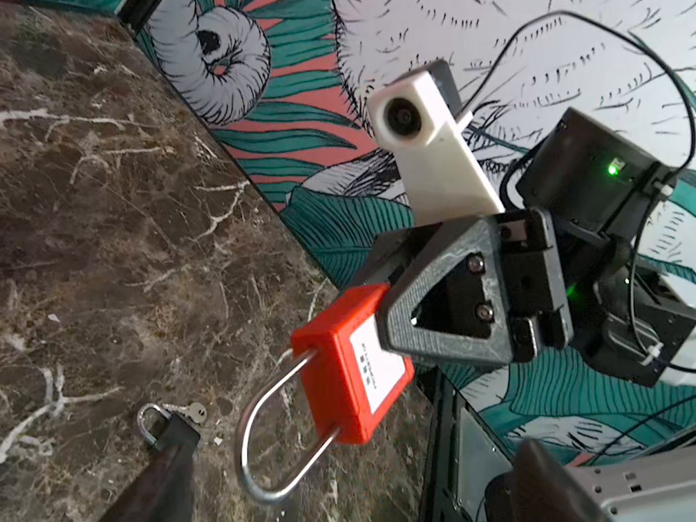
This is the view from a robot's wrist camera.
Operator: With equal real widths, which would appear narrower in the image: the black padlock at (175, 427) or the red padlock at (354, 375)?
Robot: the black padlock
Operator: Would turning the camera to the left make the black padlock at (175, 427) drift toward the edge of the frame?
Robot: no
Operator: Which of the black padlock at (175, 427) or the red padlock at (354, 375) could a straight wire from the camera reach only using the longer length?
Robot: the black padlock
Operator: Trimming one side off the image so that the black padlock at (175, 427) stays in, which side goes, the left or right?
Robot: right
